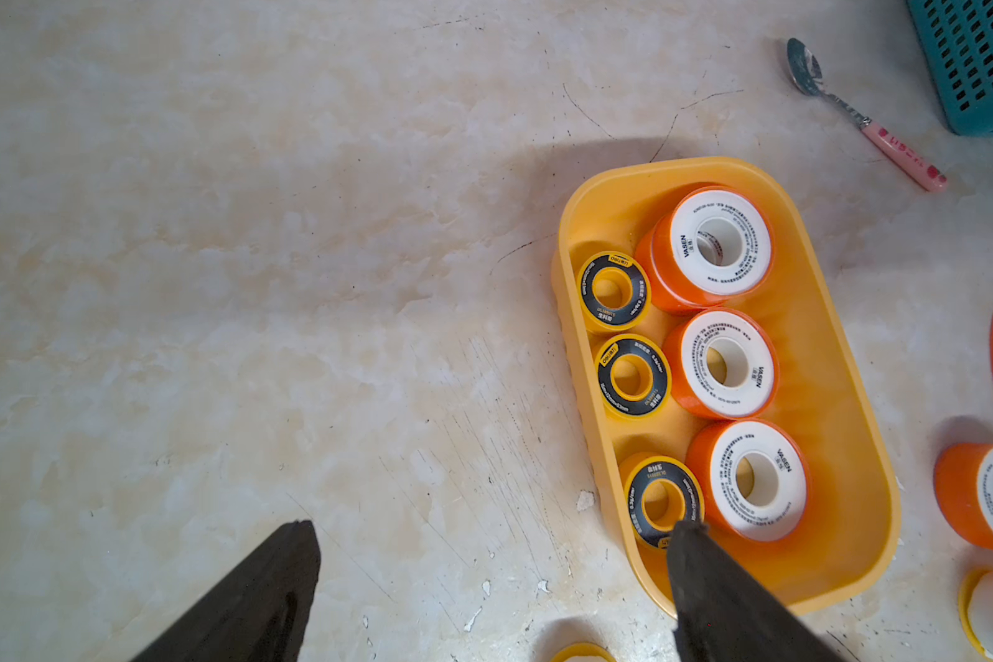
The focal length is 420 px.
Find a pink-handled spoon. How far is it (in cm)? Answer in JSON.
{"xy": [803, 64], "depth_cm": 36.0}
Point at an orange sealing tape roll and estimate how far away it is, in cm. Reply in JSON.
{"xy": [720, 354], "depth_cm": 29.2}
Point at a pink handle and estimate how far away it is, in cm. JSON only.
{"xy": [923, 173], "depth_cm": 35.0}
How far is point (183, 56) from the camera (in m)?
0.318
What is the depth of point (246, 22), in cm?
33.1
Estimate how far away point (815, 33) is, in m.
0.385
